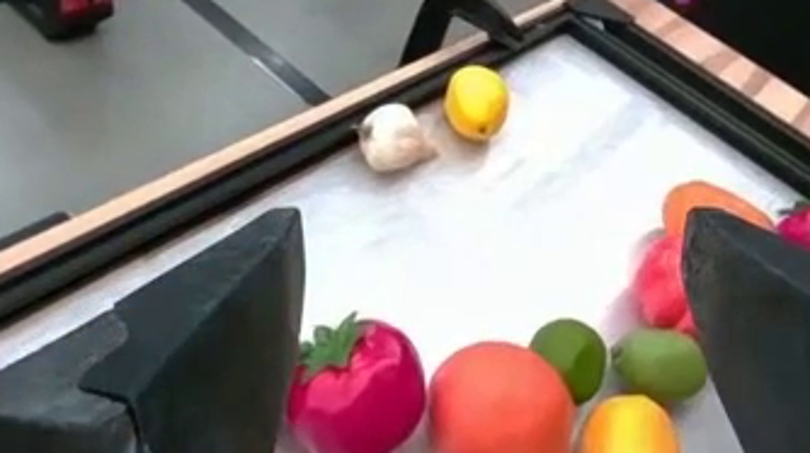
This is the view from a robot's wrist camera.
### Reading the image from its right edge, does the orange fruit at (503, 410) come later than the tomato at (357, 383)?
No

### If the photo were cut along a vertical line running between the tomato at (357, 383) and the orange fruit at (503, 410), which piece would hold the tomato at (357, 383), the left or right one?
Left

